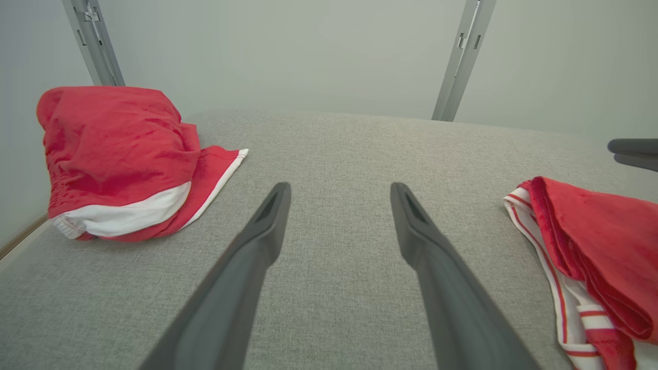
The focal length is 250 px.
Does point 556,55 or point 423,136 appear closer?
point 423,136

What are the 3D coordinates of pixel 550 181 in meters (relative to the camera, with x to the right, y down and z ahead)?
(0.215, 0.004, 0.235)

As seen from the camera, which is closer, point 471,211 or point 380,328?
point 380,328

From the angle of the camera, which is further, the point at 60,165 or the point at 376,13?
the point at 376,13

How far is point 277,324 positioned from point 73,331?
14.4 centimetres

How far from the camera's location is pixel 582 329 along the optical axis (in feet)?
0.594

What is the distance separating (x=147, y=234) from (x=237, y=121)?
27.1 cm

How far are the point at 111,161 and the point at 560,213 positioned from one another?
38.8cm

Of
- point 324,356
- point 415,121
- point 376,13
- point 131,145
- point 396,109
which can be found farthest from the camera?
point 396,109

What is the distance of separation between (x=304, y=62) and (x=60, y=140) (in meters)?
0.608

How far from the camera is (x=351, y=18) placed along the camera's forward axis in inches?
25.43

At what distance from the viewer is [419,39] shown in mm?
672

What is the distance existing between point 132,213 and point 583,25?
3.432 feet

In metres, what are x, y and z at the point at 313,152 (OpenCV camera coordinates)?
(-0.021, -0.034, 0.345)

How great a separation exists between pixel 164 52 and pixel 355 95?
0.567 meters

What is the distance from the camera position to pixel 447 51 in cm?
68.7

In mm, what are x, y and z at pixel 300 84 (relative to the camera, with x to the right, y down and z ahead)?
(-82, -279, 749)

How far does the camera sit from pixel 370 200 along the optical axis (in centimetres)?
27.2

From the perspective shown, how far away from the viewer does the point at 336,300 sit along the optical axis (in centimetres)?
19.1

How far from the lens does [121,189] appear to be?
21.0cm

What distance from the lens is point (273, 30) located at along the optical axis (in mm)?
667

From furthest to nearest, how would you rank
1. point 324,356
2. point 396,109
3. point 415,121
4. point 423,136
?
1. point 396,109
2. point 415,121
3. point 423,136
4. point 324,356

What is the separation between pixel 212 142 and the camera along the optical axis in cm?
36.3
